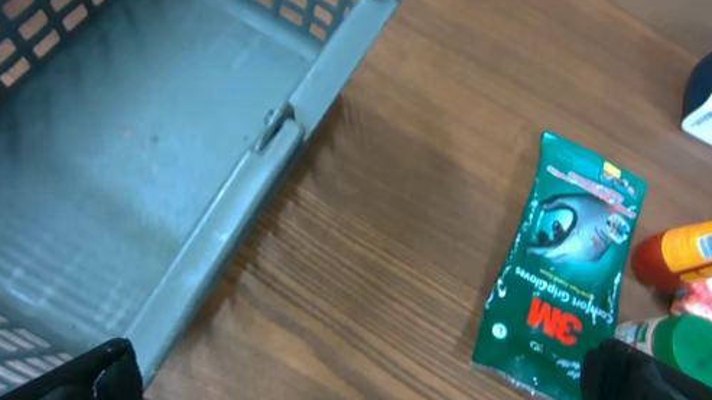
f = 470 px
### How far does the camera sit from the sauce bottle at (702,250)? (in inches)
around 17.8 inches

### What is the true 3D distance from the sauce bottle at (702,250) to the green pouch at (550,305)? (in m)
around 0.154 metres

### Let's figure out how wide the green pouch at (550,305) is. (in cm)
around 12.5 centimetres

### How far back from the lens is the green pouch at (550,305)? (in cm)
around 47.3 centimetres

